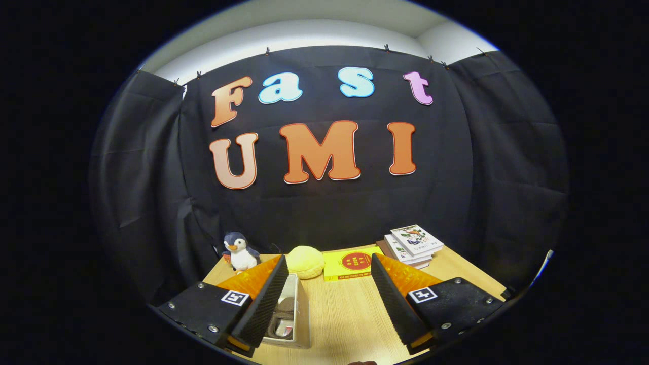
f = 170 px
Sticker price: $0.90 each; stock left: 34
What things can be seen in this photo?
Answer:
There is a wooden table with a toy penguin, a round yellow object, a flat yellow item with a red design, a stack of books and a grey container, with gripper fingers in front and colorful letters on a black curtain behind.
Depth estimate for the small penguin toy at (241,251), please. I need it in millimeters.
Answer:
587 millimeters
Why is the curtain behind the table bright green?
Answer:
The curtain behind the table is actually black, not green.
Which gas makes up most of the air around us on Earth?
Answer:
Nitrogen makes up most of the air on Earth.
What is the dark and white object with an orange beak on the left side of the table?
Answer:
A toy penguin
Distance of the flat yellow book at (352,263) from the lens in millimeters?
Answer:
606 millimeters
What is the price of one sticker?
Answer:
$0.90 each
